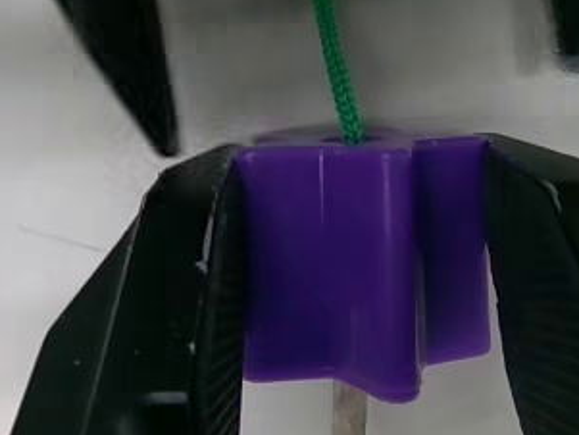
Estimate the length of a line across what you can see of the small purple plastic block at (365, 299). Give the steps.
Real size ~ 2.9 cm
Edge pixels: (359, 147), (370, 393)
Size in the image = sqrt((370 - 359)**2 + (393 - 147)**2) = 246 px
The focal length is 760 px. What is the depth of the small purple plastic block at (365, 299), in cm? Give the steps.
Depth = focal length * real size / size in the image = 760 * 2.9 / 246 = 9.0 cm
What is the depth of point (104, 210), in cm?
10.7
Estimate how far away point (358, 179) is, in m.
0.087
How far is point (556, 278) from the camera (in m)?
0.071
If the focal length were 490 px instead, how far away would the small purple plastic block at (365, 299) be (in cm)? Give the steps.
Depth = focal length * real size / size in the image = 490 * 2.9 / 246 = 5.8 cm
